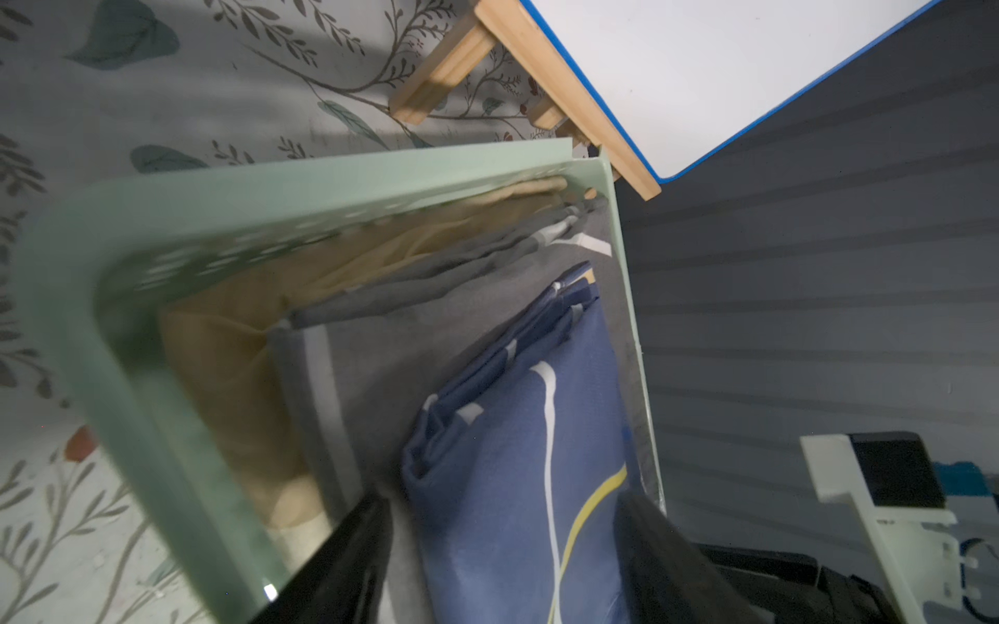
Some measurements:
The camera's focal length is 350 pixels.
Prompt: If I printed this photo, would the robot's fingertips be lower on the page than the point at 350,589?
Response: No.

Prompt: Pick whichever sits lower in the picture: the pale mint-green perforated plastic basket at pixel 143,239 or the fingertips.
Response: The fingertips.

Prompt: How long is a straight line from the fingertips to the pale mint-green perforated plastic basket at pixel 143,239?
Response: 9.3 centimetres.

